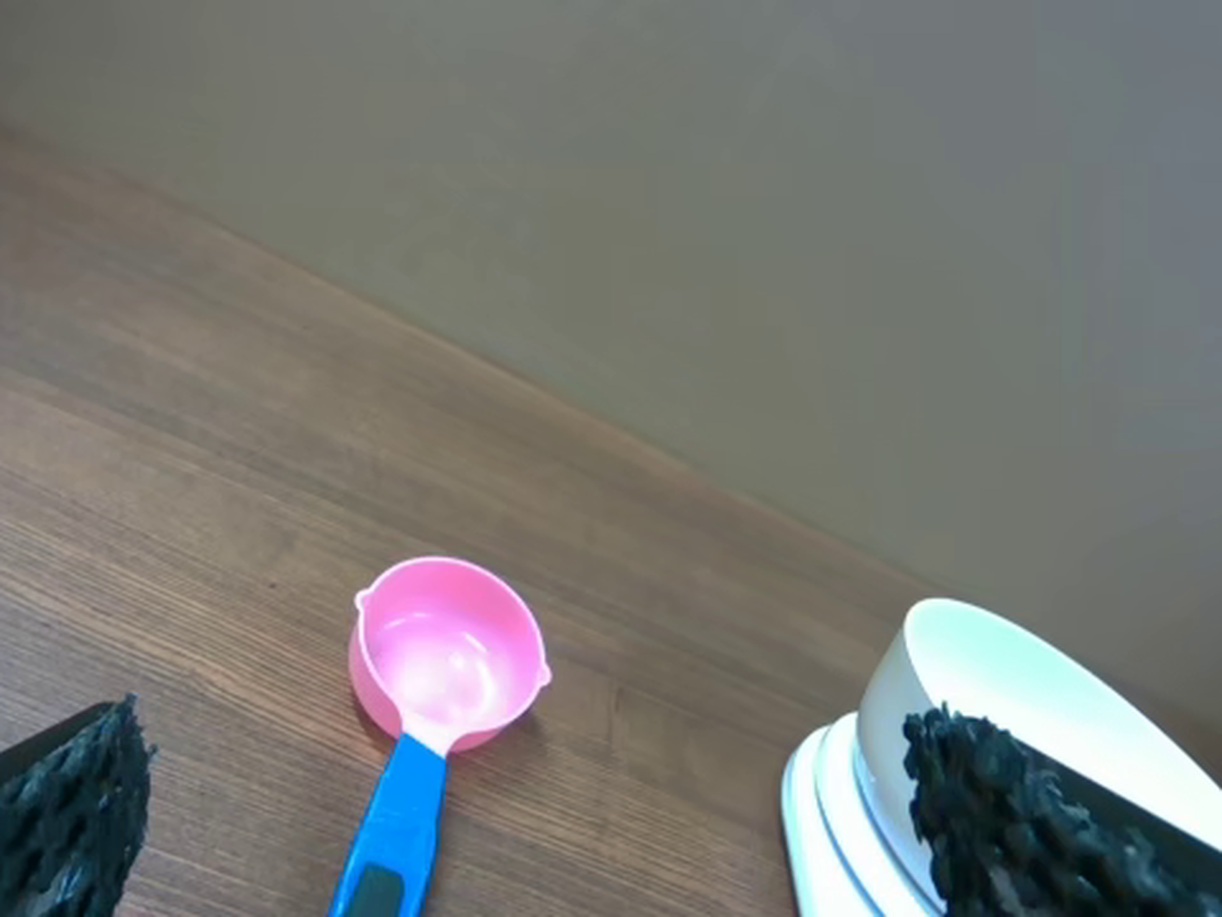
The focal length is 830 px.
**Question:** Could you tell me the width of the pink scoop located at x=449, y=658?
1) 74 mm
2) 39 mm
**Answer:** 1)

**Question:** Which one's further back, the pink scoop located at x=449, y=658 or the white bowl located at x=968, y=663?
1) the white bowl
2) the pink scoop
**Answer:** 1)

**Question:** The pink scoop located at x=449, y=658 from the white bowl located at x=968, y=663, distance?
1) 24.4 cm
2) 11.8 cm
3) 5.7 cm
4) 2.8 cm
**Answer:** 1)

